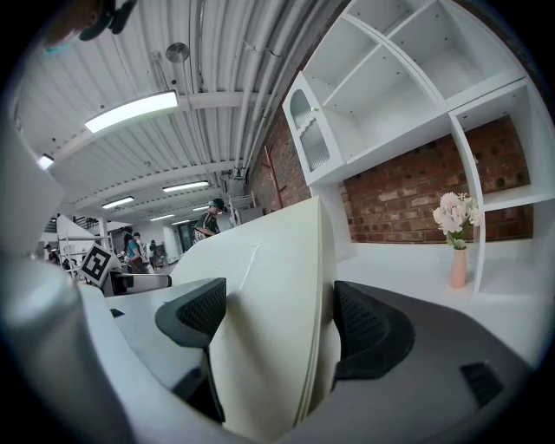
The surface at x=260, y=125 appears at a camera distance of 168.3 centimetres.
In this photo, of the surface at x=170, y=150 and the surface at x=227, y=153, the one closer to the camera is the surface at x=170, y=150.
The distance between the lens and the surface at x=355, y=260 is 72.9 centimetres.
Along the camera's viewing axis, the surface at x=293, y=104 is 68.3 centimetres out.
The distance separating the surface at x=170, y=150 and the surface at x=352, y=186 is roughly 315.1 centimetres.
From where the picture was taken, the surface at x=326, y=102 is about 48.3 centimetres away.
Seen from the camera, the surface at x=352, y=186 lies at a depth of 82.0 centimetres.
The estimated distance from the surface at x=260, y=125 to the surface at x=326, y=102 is 153.7 centimetres.
